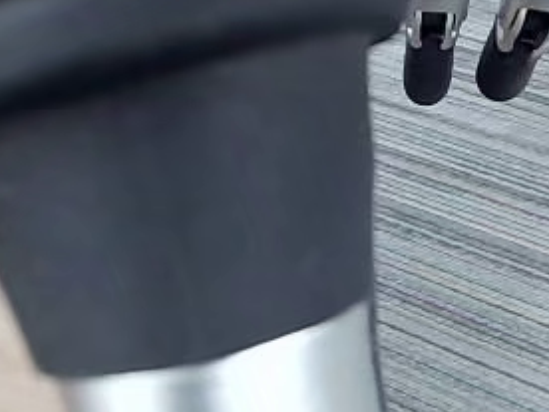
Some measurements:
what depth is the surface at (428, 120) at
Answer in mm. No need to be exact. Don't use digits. Seven hundred fifty-eight millimetres.
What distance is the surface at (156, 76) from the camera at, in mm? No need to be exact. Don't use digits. Fifty-one millimetres.
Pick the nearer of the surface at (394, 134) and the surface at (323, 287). The surface at (323, 287).
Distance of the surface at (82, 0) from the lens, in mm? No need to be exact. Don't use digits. Forty-eight millimetres.
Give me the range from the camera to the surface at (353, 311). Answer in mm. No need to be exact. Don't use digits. Sixty-seven millimetres.
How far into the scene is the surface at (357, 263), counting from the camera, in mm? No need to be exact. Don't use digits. Sixty-six millimetres.
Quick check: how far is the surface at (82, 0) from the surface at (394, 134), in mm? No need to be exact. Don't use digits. Seven hundred thirty-five millimetres.
